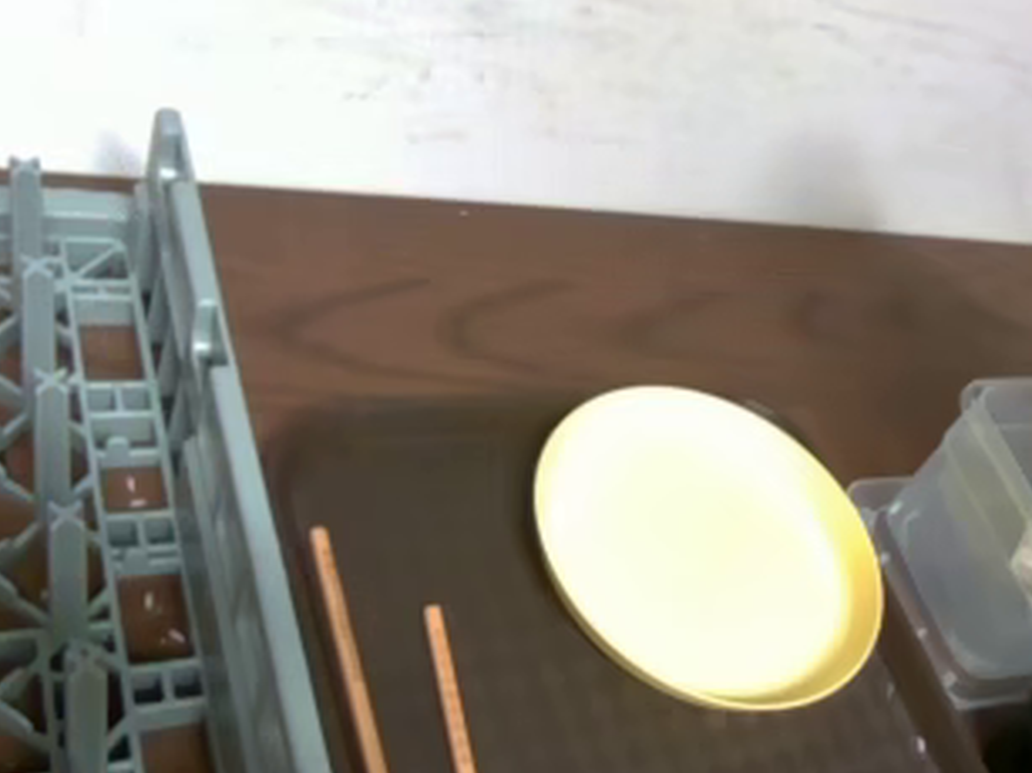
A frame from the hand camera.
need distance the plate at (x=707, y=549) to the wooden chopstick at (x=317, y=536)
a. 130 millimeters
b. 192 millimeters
b
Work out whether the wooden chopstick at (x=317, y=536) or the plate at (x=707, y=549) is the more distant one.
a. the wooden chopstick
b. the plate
b
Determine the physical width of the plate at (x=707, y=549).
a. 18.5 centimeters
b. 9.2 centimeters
a
